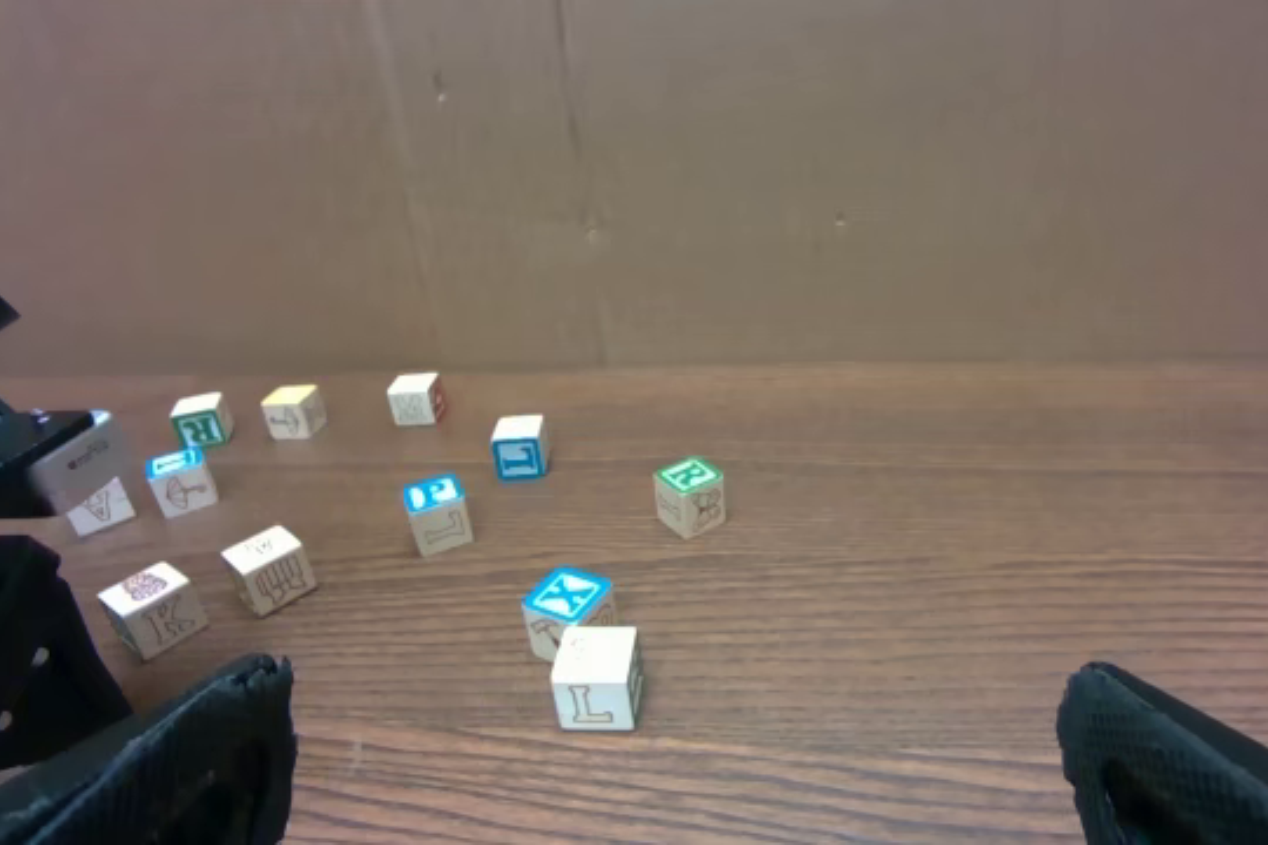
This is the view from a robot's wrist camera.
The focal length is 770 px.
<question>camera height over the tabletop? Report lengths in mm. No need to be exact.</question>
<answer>250 mm</answer>
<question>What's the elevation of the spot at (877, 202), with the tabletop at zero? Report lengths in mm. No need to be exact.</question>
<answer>126 mm</answer>
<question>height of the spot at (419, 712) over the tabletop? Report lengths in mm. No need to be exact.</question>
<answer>0 mm</answer>
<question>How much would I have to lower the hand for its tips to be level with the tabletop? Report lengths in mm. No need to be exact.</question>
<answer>176 mm</answer>
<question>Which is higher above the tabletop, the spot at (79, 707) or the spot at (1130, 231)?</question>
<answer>The spot at (1130, 231)</answer>
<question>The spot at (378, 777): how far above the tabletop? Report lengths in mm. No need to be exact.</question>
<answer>0 mm</answer>
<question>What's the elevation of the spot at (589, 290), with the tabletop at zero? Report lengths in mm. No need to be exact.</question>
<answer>65 mm</answer>
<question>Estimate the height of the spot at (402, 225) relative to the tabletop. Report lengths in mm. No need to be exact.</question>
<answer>123 mm</answer>
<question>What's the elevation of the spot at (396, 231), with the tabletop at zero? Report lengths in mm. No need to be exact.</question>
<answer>118 mm</answer>
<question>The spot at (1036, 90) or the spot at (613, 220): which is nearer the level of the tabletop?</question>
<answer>The spot at (613, 220)</answer>
